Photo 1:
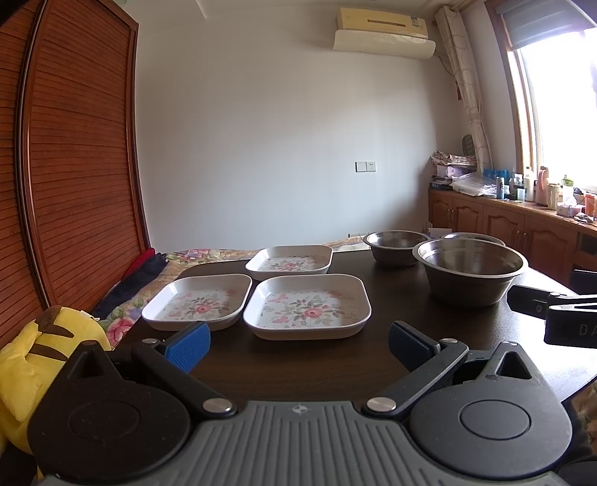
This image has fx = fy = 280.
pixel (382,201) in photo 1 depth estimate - 2.19 m.
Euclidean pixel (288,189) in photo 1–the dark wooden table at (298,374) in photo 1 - 1.99 m.
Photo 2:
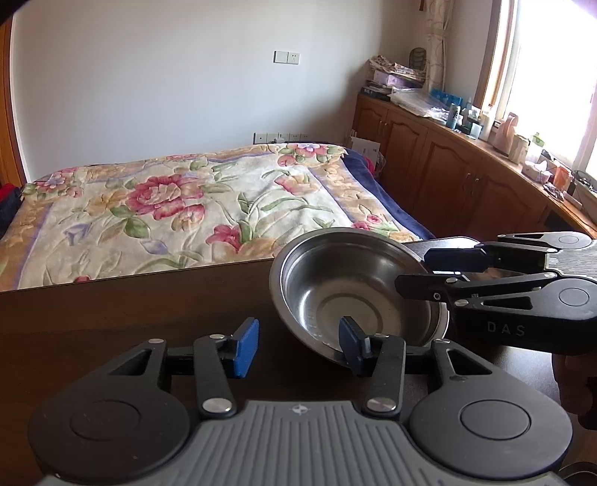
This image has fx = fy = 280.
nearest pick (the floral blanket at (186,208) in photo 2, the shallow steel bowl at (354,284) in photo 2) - The shallow steel bowl.
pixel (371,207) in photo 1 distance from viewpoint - 2.20 m.
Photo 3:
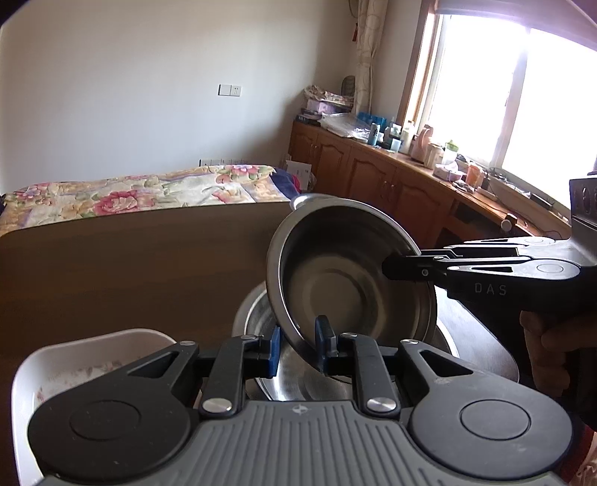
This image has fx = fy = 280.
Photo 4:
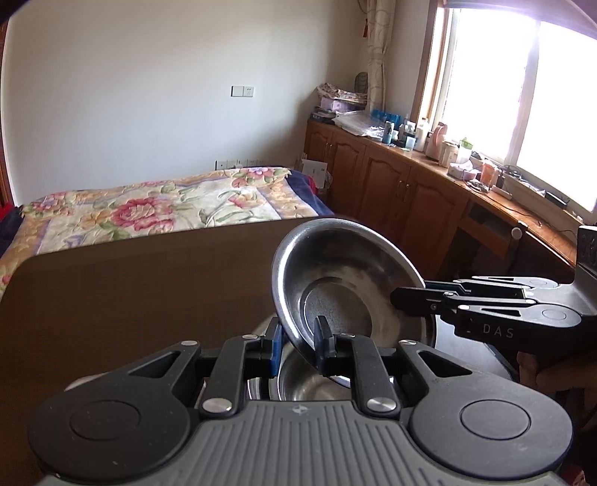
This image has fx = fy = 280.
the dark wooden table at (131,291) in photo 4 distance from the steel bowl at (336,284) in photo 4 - 0.26 m.
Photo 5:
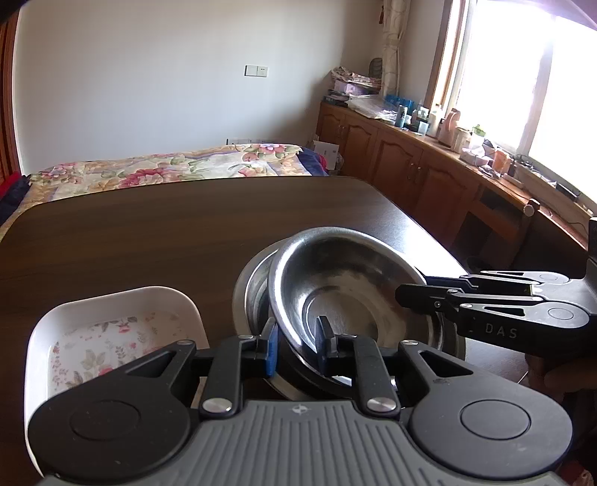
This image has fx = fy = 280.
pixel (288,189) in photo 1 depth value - 2.12 m.
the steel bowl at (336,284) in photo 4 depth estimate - 0.20 m.
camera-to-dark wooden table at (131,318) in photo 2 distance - 0.18 m.
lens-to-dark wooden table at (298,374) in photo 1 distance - 0.24 m.
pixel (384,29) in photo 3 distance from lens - 1.49 m.
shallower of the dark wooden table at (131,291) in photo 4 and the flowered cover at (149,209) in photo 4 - The dark wooden table.
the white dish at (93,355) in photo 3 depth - 0.15 m.
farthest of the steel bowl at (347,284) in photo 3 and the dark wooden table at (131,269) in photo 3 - The dark wooden table.
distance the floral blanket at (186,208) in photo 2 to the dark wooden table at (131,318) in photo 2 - 0.62 m.
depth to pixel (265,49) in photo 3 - 1.61 m.
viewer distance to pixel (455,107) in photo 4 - 1.44 m.
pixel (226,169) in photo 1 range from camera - 2.04 m.
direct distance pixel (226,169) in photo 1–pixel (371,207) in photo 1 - 1.20 m.
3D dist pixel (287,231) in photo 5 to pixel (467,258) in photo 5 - 1.34 m.
